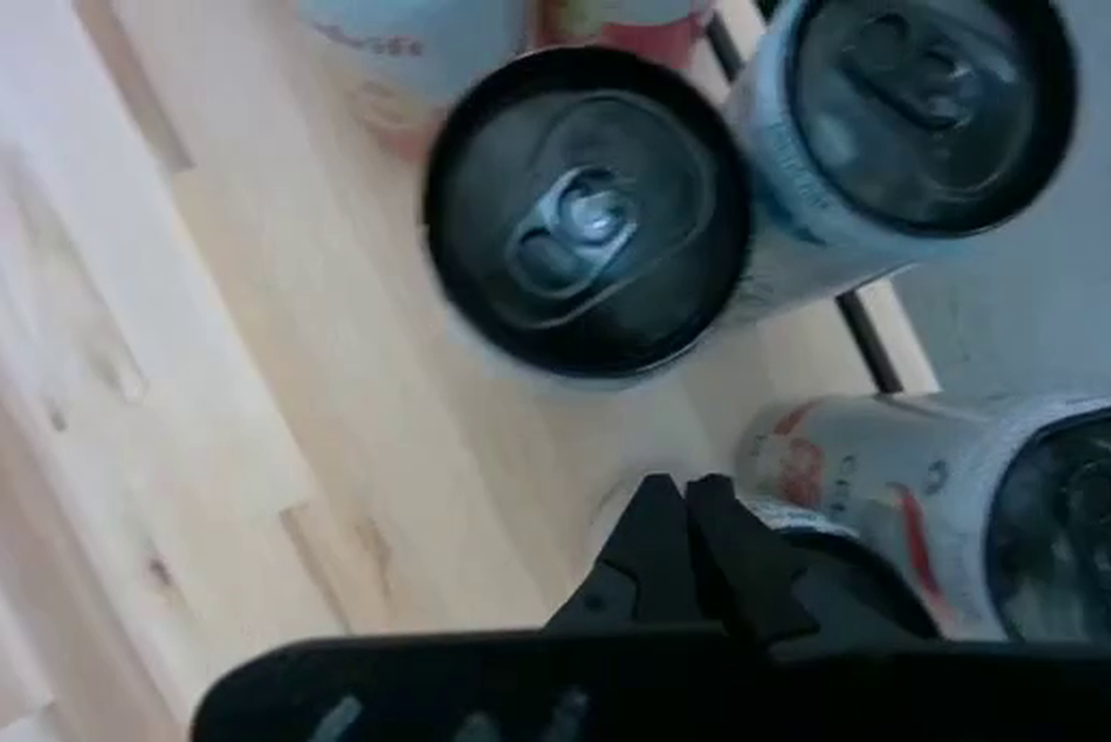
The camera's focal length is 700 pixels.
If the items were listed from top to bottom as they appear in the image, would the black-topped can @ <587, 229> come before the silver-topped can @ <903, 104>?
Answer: no
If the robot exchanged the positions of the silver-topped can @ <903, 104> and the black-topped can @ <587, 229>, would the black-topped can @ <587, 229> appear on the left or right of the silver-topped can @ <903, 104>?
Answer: right
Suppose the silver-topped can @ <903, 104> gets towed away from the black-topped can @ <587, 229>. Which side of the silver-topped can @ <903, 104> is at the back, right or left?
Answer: left
